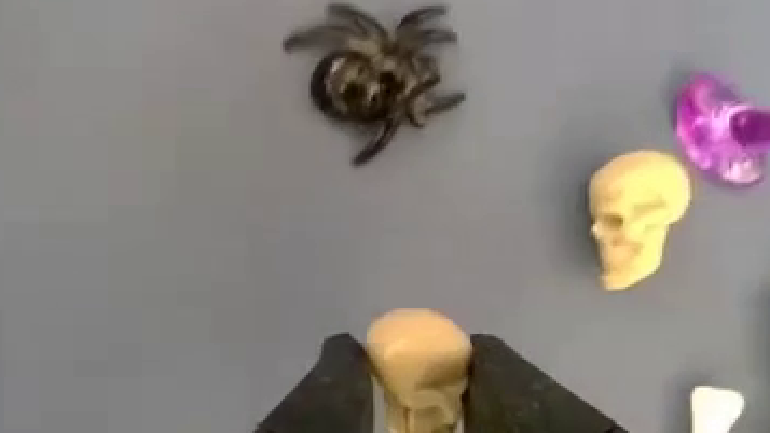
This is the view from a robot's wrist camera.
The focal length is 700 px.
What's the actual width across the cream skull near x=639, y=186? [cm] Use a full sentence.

Measured across, the cream skull near x=639, y=186 comes to 1.6 cm.

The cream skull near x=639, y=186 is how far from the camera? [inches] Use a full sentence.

From the lens, the cream skull near x=639, y=186 is about 4.7 in away.

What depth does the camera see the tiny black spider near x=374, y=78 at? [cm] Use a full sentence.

The distance from the camera to the tiny black spider near x=374, y=78 is 12.2 cm.

